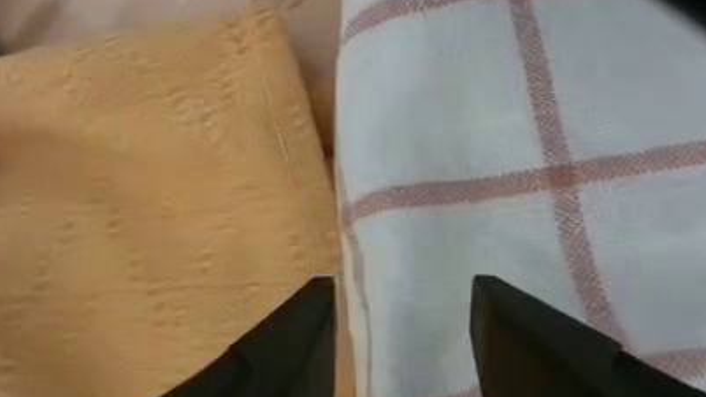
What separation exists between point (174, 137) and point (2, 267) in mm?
85

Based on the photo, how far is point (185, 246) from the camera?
0.220 m

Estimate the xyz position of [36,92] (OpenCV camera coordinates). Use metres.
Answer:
(-0.126, -0.042, 0.221)

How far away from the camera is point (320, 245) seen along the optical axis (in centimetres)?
20.8

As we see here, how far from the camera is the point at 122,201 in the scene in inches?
8.90

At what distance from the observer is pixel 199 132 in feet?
0.714

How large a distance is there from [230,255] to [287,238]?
2.4 centimetres

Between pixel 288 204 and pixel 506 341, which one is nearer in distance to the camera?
pixel 506 341

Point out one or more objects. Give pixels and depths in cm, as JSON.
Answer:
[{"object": "yellow towel", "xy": [85, 215], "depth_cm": 22.6}, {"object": "checked towel", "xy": [612, 181], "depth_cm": 15.6}]

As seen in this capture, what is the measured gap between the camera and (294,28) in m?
0.270

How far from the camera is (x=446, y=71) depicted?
0.528ft

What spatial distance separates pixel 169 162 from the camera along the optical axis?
0.221 metres

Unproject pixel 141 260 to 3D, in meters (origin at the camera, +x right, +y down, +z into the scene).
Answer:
(-0.083, 0.024, 0.220)

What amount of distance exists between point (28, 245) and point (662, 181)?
0.224 m

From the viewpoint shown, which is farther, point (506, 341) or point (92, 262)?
point (92, 262)

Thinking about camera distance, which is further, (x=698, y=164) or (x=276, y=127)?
(x=276, y=127)

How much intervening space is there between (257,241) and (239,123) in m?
0.045

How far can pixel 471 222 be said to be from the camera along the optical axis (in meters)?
0.151
